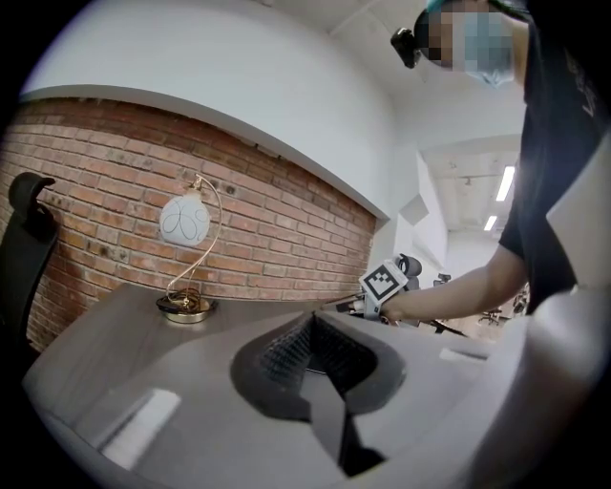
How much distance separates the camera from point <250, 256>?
0.594 m
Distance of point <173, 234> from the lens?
0.259 m
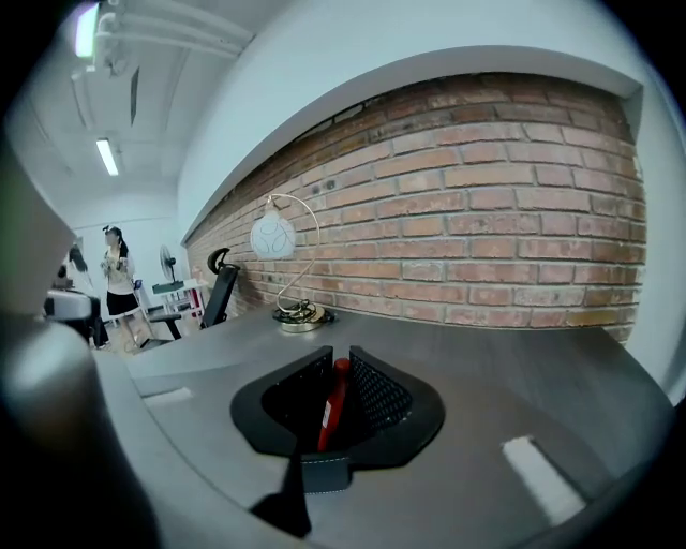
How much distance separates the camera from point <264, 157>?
0.600 m
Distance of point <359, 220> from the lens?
0.485 m
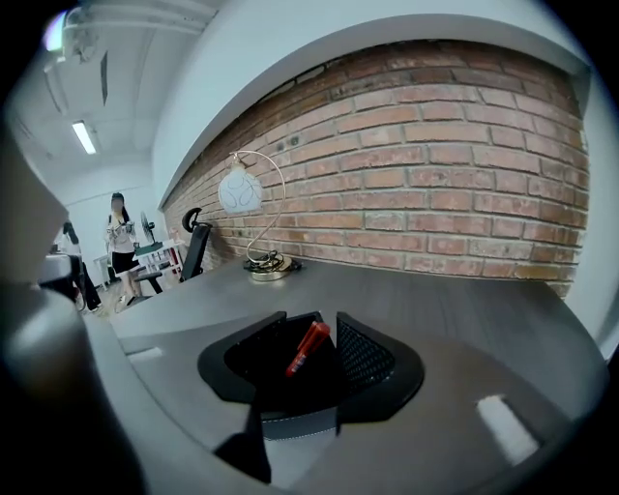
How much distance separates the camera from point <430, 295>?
0.271 m
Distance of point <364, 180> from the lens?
0.379 m
